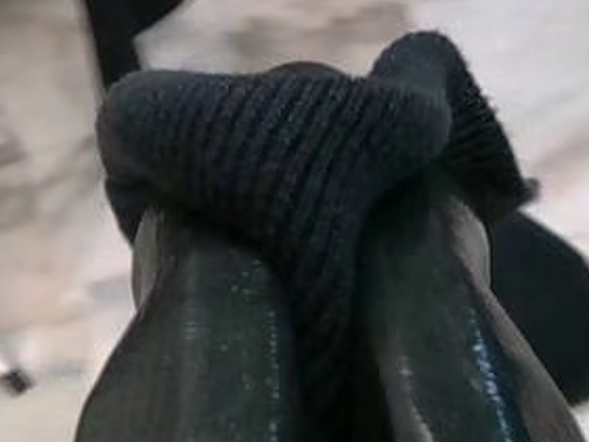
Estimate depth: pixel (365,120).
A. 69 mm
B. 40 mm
A.

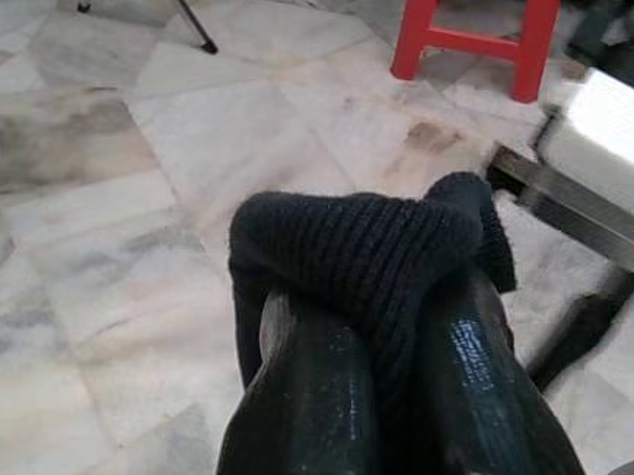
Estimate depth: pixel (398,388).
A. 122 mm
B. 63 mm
B.

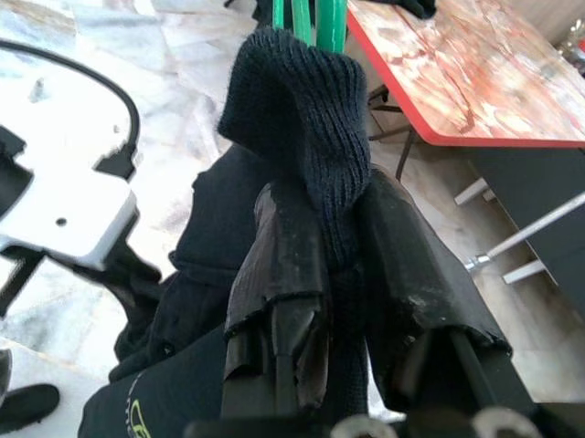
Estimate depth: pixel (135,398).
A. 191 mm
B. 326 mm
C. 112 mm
A.

